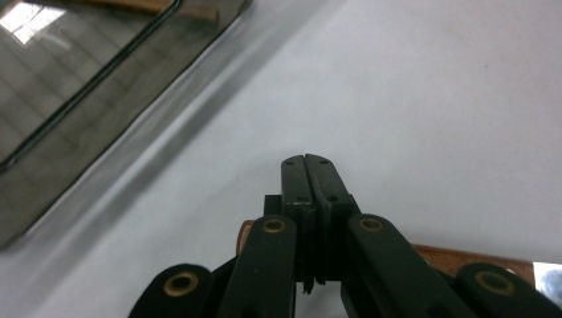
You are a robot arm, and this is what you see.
Who is nearer to the camera, the point at (245, 263) or the point at (29, 240)? Answer in JSON.
Answer:
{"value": "point at (245, 263)"}
Who is nearer to the camera, the point at (187, 90) or the point at (351, 217)? Answer in JSON.
Answer:
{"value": "point at (351, 217)"}
If I'm looking through this camera, how far away is the point at (154, 113) in centimeters? Answer in JSON.
Answer:
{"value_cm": 11.8}
distance camera the point at (72, 62)
Give it in centimeters. Answer in JSON.
Answer:
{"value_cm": 12.3}
Please tell me the depth of the point at (48, 94) as seen from the camera. Give it in centimeters. Answer in JSON.
Answer:
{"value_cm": 12.0}
Measure how far the point at (72, 62) and the point at (351, 217) are from each other. Give it in centimeters. Answer in JSON.
Answer:
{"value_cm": 13.2}
Give me the direct distance from the point at (187, 90) to the point at (245, 263). Give it in centimeters. Answer in JSON.
Answer:
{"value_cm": 8.8}
What's the spatial distance between the point at (29, 240) and the point at (48, 94) in centimeters? Answer in JSON.
Answer:
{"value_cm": 5.9}
